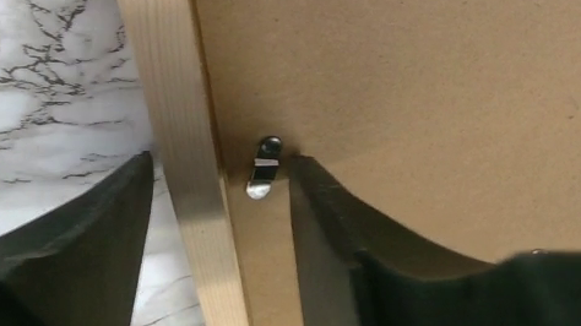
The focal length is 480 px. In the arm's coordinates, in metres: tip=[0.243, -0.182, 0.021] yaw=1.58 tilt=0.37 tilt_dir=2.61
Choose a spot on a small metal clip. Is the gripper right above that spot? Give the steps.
Small metal clip: pixel (270, 147)
Spot straight below the gripper: (224, 168)
Gap right in the picture ≈ 0.015 m
Gap up in the picture ≈ 0.003 m
Picture right, in the arm's axes = (cos(yaw), sin(yaw)) = (cos(1.58), sin(1.58)) = (-0.009, 1.000)
Picture up, in the arm's axes = (-sin(yaw), cos(yaw)) = (-1.000, -0.009)
Move = gap right × picture right + gap up × picture up = 0.015 × (-0.009, 1.000) + 0.003 × (-1.000, -0.009) = (-0.003, 0.015) m
New position = tip + move = (0.243, -0.182) + (-0.003, 0.015) = (0.240, -0.167) m
Distance to move = √((-0.003)² + 0.015²) = 0.015 m
Lined up (within 0.02 m)? 0.015 < 0.02, so yes
